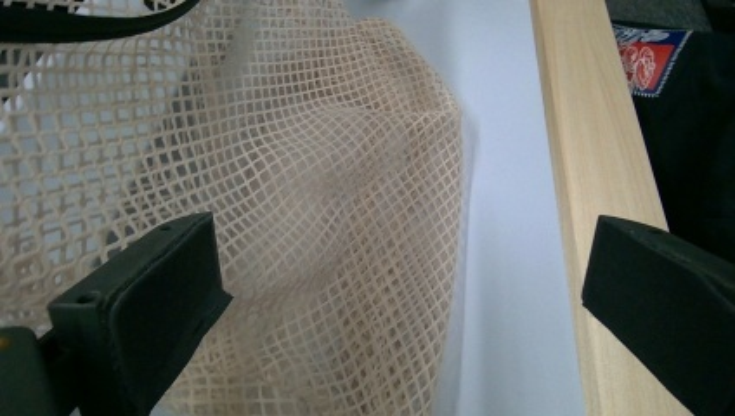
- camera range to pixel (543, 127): 8.7 inches
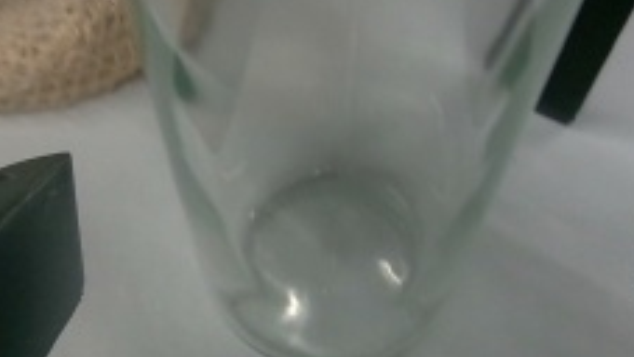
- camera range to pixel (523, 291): 5.9 inches
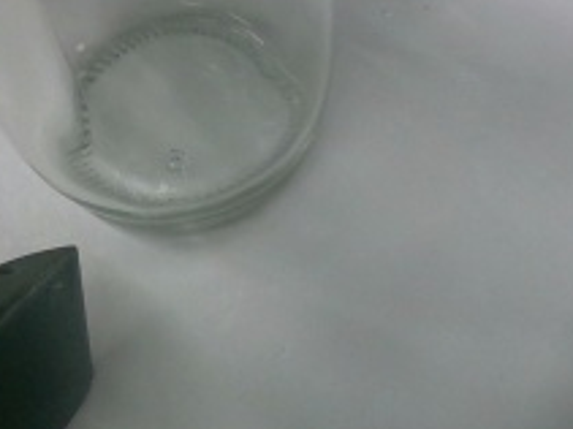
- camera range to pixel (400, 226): 4.2 inches
